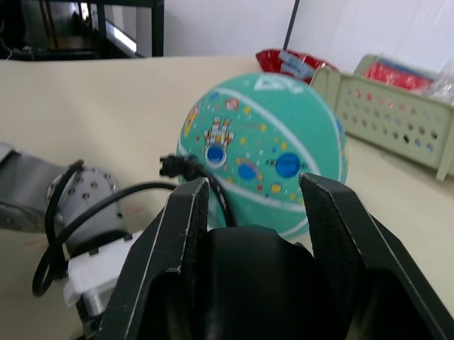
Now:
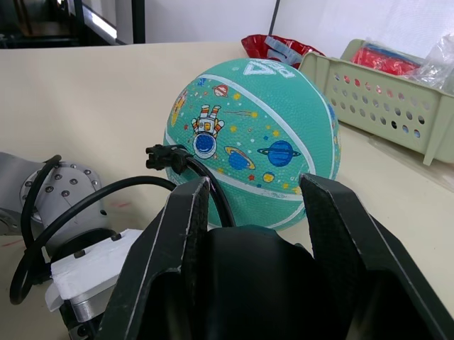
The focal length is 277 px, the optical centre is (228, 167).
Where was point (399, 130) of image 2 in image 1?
[411, 145]
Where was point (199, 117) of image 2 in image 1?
[211, 129]
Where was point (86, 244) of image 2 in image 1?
[101, 243]
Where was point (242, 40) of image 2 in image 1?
[257, 55]
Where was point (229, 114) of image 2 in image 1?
[239, 126]
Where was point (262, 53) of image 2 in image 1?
[276, 67]
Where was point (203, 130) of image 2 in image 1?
[215, 141]
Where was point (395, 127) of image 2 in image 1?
[407, 142]
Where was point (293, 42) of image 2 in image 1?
[306, 56]
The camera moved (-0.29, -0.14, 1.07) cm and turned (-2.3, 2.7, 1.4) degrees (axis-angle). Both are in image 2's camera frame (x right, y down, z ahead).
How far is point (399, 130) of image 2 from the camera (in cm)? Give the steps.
Same point in image 1: (411, 145)
Lens distortion: small
Without the rotation = (411, 145) rotated by (2.3, -2.7, -1.4) degrees = (393, 130)
Shift in x = 393 - 399 = -6 px, too small to triangulate
Estimated depth ≈ 46.6 cm
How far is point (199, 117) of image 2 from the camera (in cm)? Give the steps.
Same point in image 1: (211, 129)
Lens distortion: small
Without the rotation = (211, 129) rotated by (2.3, -2.7, -1.4) degrees = (197, 118)
Shift in x = 197 - 199 = -2 px, too small to triangulate
Estimated depth ≈ 21.7 cm
